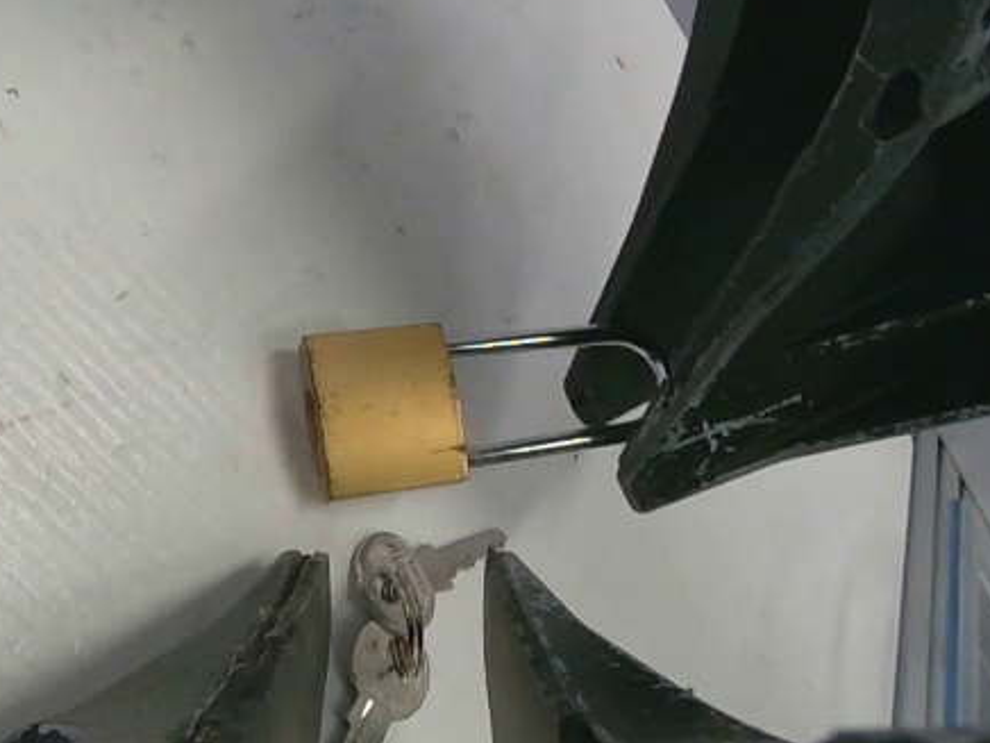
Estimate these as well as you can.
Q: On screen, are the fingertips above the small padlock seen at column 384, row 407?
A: No.
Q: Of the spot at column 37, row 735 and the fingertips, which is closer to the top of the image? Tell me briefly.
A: The fingertips are closer to the top edge than the spot at column 37, row 735.
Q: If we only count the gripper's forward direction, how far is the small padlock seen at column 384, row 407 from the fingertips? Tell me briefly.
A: Close to 2.5 cm.
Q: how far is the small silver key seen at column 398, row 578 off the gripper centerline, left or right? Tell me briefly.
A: Maybe 0.1 cm to the left.
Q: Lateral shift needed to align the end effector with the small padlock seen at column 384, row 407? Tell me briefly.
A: Close to 0.4 cm to the left.
